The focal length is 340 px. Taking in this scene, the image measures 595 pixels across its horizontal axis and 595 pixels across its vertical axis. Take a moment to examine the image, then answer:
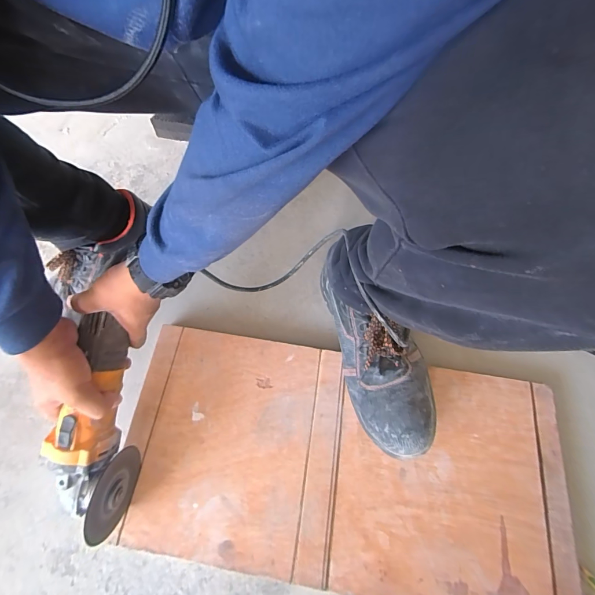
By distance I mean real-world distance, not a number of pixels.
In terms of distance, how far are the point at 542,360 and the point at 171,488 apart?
0.559 m

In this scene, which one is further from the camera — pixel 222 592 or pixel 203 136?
pixel 222 592

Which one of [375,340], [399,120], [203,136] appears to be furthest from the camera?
[375,340]

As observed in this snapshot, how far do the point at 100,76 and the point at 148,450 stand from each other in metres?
0.442

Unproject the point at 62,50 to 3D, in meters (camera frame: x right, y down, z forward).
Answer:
(-0.189, -0.199, 0.250)

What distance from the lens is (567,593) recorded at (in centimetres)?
43.5

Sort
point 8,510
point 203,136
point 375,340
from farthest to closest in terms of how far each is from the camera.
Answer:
point 8,510 > point 375,340 > point 203,136

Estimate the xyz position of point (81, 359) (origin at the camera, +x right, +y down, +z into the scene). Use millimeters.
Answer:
(-236, 64, 380)

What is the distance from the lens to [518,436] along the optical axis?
1.588ft

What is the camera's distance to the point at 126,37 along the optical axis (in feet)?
0.623

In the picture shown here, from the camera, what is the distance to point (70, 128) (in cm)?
68.0

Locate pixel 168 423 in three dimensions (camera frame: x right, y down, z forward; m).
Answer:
(-0.178, 0.167, 0.489)

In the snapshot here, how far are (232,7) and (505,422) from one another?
0.551 m

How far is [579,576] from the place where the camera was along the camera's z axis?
0.441 meters

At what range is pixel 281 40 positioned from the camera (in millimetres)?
132

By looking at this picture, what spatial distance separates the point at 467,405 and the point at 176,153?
2.196 ft

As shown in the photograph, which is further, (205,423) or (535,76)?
(205,423)

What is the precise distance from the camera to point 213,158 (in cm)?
20.2

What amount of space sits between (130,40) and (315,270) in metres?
0.418

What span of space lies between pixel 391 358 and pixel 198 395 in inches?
10.69

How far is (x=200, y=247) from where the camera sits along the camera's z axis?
258 millimetres

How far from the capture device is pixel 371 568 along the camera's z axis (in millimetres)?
442
